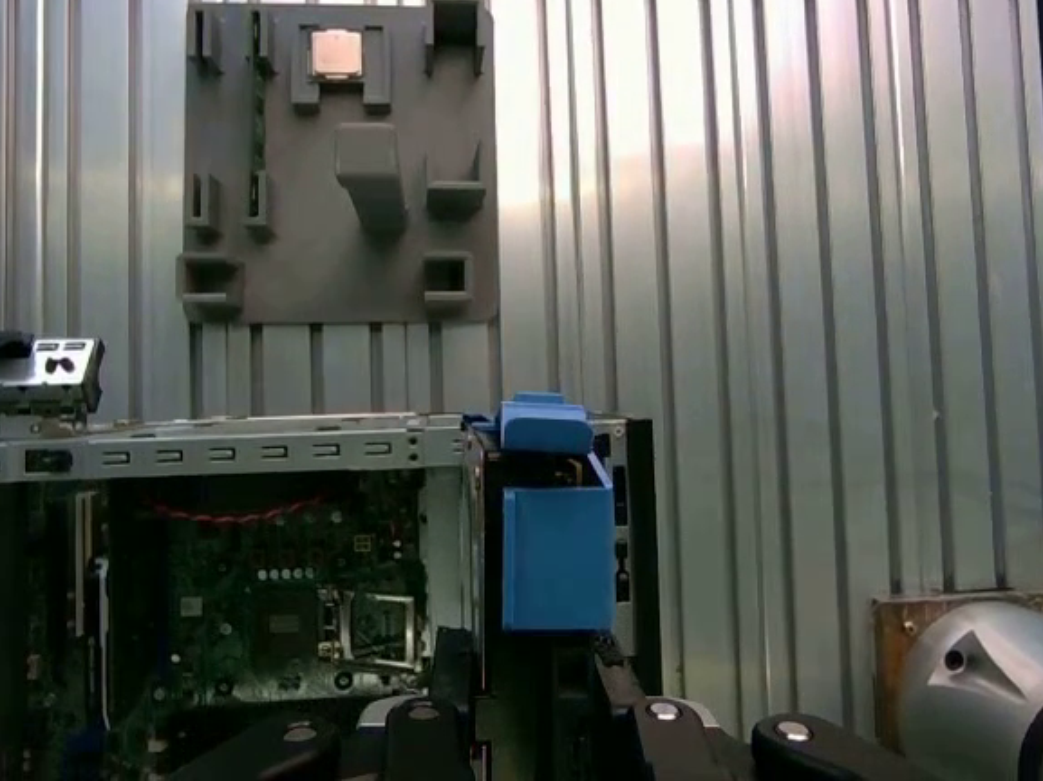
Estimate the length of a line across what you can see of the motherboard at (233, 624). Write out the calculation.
Actual span ≈ 24.4 cm
Edges: (30, 632), (427, 618)
Apparent span = √((427 − 30)² + (632 − 618)²) = 397 px
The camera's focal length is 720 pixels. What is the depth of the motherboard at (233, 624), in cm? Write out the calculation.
Distance = focal length × actual span / apparent span = 720 × 24.4 / 397 = 44.3 cm
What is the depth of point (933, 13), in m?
0.52
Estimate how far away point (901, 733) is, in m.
0.48
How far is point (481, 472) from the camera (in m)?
0.14
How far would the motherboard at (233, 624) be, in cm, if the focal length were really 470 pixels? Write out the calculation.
Distance = focal length × actual span / apparent span = 470 × 24.4 / 397 = 28.9 cm
